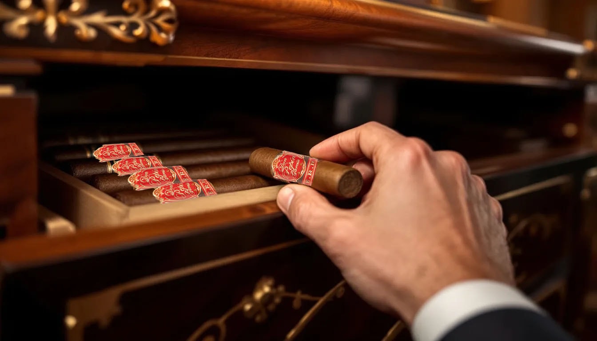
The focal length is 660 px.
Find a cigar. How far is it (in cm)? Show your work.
Pixel: (145, 147)
Endpoints: (43, 152), (253, 140)
Apparent span = √((253 − 43)² + (152 − 140)²) = 210 px
Real span ≈ 16.1 cm
Distance = focal length × real span ÷ apparent span = 660 × 16.1 ÷ 210 = 50.6 cm
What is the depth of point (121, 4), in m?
0.375
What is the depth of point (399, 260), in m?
0.369
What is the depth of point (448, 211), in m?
0.381
